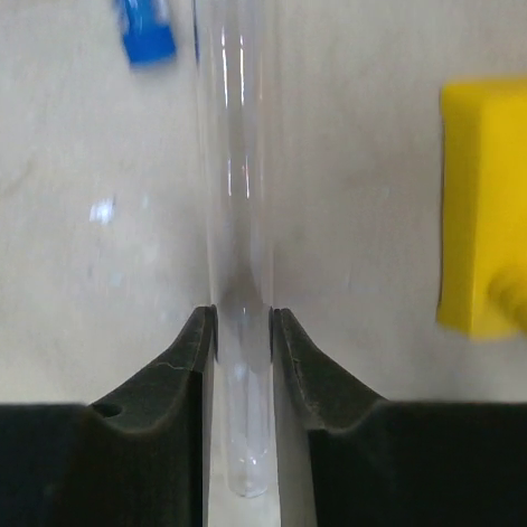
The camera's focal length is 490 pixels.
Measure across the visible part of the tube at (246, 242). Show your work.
Real span ≈ 1.9 cm
Opposite edges: (208, 244), (272, 241)
Apparent span = √((272 - 208)² + (244 - 241)²) = 64 px
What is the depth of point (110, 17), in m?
0.121
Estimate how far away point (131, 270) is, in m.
0.153
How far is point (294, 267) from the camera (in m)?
0.154
